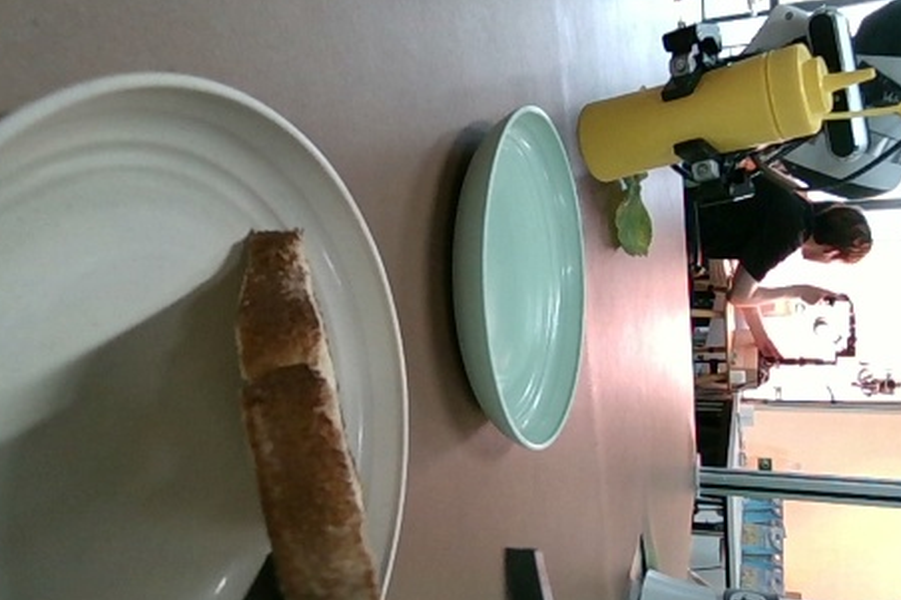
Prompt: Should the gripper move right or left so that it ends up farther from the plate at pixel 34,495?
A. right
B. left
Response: A

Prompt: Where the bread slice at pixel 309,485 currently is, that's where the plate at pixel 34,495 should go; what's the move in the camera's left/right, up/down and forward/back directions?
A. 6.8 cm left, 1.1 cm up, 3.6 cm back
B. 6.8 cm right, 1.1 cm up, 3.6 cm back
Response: B

